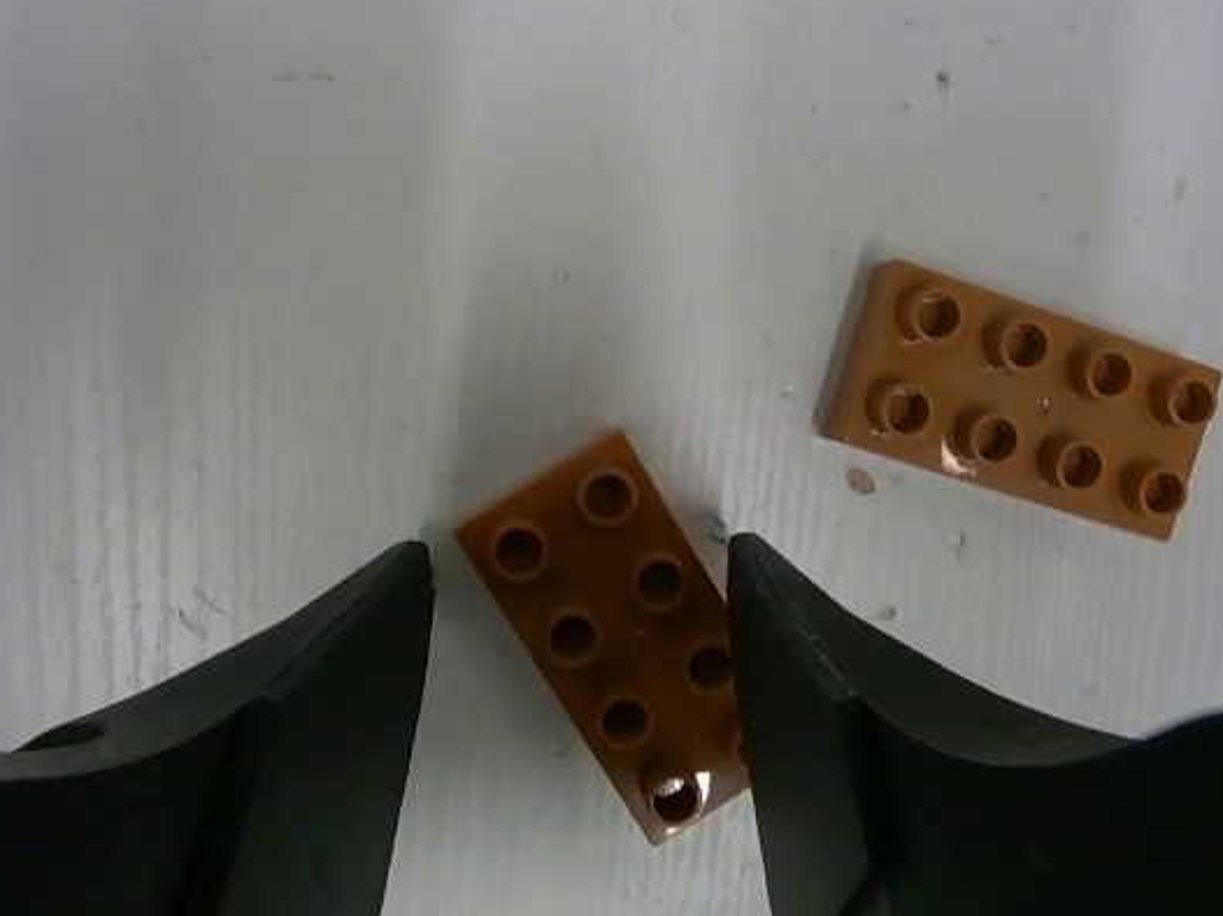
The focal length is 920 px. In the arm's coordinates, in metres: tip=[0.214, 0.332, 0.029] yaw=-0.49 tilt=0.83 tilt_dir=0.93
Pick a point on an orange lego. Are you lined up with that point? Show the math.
Orange lego: at (584, 556)
Going straight down, the gripper lands at: (579, 560)
Offset right in the picture: about 0.000 m
Offset up in the picture: about 0.001 m
Picture right, in the arm's axes = (cos(yaw), sin(yaw)) = (cos(-0.49), sin(-0.49)) = (0.882, -0.471)
Picture up, in the arm's axes = (-sin(yaw), cos(yaw)) = (0.471, 0.882)
Move = offset right * picture right + offset up * picture up = 0.000 * (0.882, -0.471) + 0.001 * (0.471, 0.882) = (0.000, 0.001) m
Goal = tip + move = (0.214, 0.332) + (0.000, 0.001) = (0.214, 0.333) m
Distance to move = sqrt(0.000^2 + 0.001^2) = 0.001 m
Lined up (within 0.02 m)? 0.001 < 0.02, so yes
